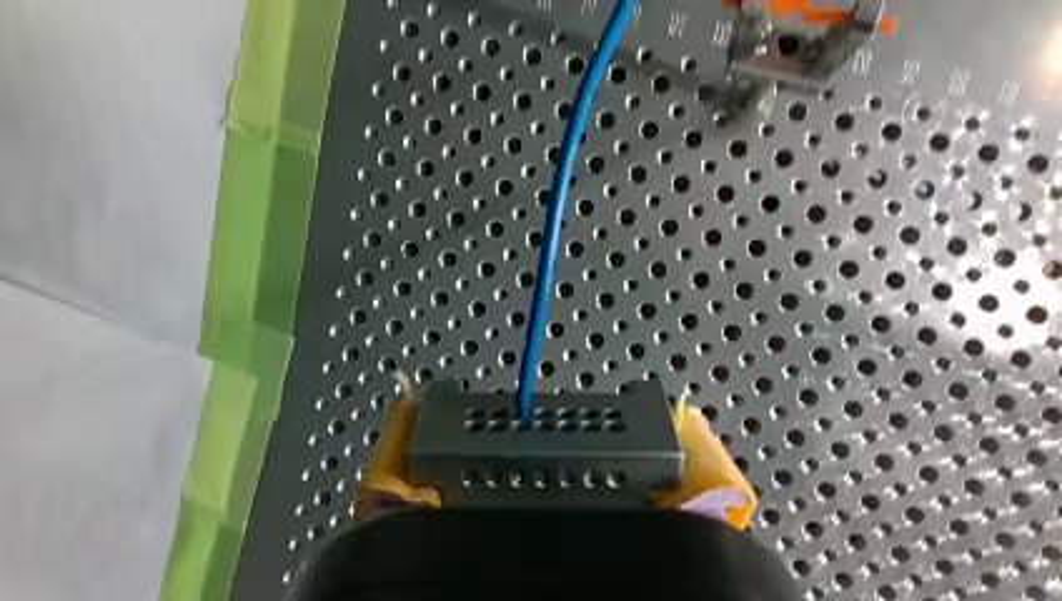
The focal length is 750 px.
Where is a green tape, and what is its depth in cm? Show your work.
Position in the image: (269, 189)
Opposite edges: (207, 293), (294, 306)
Apparent size = √((294 - 207)² + (306 - 293)²) = 88 px
True size ≈ 4.8 cm
Depth = focal length × true size / apparent size = 750 × 4.8 / 88 = 40.9 cm
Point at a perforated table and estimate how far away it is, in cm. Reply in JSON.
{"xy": [877, 311], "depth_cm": 33.6}
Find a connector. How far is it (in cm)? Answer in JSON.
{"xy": [544, 434], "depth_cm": 11.3}
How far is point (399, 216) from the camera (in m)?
0.371
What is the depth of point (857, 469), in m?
0.349
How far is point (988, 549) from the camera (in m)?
0.344
